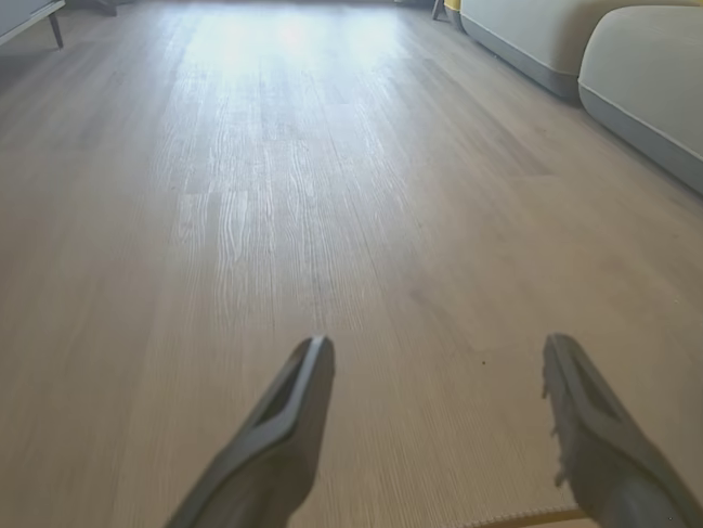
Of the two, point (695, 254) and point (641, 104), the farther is point (641, 104).
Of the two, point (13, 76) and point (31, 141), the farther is point (13, 76).
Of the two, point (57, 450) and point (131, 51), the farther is point (131, 51).
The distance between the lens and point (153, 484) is 2.2 ft.
